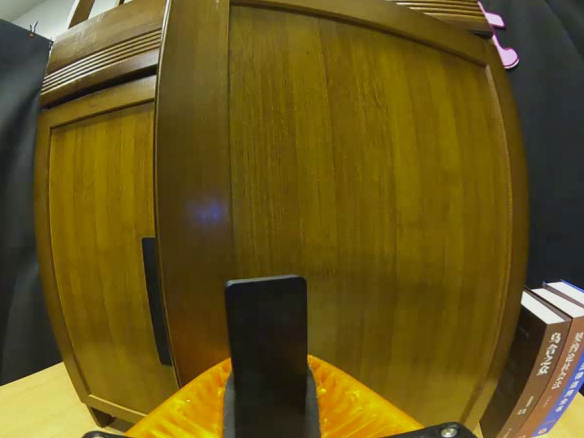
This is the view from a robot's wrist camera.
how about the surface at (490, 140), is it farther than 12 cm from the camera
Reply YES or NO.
YES
